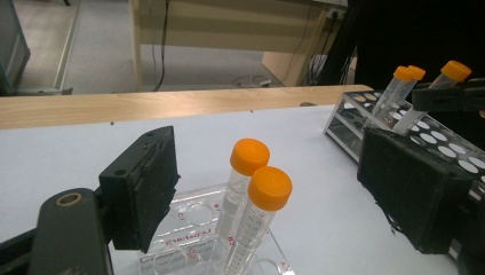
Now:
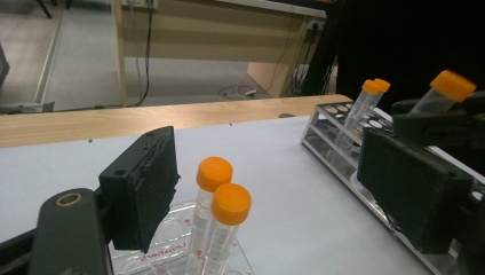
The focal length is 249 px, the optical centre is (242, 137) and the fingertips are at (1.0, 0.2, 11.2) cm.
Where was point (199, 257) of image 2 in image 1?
[230, 243]
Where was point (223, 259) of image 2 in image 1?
[255, 247]
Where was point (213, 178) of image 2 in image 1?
[250, 160]
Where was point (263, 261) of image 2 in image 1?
[297, 251]
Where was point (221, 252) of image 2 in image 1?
[254, 239]
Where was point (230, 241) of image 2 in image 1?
[265, 228]
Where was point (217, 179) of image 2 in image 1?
[255, 161]
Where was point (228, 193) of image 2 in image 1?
[267, 176]
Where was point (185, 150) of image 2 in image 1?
[207, 136]
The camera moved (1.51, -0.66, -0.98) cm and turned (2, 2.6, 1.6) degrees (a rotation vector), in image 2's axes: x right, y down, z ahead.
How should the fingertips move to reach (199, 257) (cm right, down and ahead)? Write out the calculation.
Same point in image 1: (230, 243)
Lens distortion: small
Without the rotation = (230, 243) rotated by (-2, -2.6, -1.6) degrees = (222, 254)
Disparity in x = 222 - 199 = 23 px
Pixels from centre = 222 - 242 = -20 px
Depth = (focal length * move right - pixels from centre * move ahead) / disparity = (249 * 1.51 - (-20) * (-0.98)) / 23 = (375.99 - 19.6) / 23 = 356.39 / 23 = 15.5 cm
Right of the camera = (x - centre x) * depth / focal length = (199 - 242) * 15.5 / 249 = -2.7 cm
Down from the camera = (y - centre y) * depth / focal length = (257 - 137) * 15.5 / 249 = 7.5 cm
Offset = (right, down, depth) - fingertips = (-2.7, 7.5, 15.5) - (1.0, 0.2, 11.2) = (-3.7, 7.3, 4.3) cm
Between the fingers? no
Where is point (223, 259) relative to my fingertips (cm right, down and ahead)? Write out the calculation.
Same point in image 1: (255, 247)
Lens distortion: small
Without the rotation = (255, 247) rotated by (-2, -2.6, -1.6) degrees = (247, 257)
Disparity in x = 247 - 223 = 24 px
Pixels from centre = 247 - 242 = 5 px
Depth = (focal length * move right - pixels from centre * move ahead) / disparity = (249 * 1.51 - 5 * (-0.98)) / 24 = (375.99 - (-4.9)) / 24 = 380.89 / 24 = 15.9 cm
Right of the camera = (x - centre x) * depth / focal length = (223 - 242) * 15.9 / 249 = -1.2 cm
Down from the camera = (y - centre y) * depth / focal length = (259 - 137) * 15.9 / 249 = 7.8 cm
Offset = (right, down, depth) - fingertips = (-1.2, 7.8, 15.9) - (1.0, 0.2, 11.2) = (-2.2, 7.6, 4.7) cm
Between the fingers? no
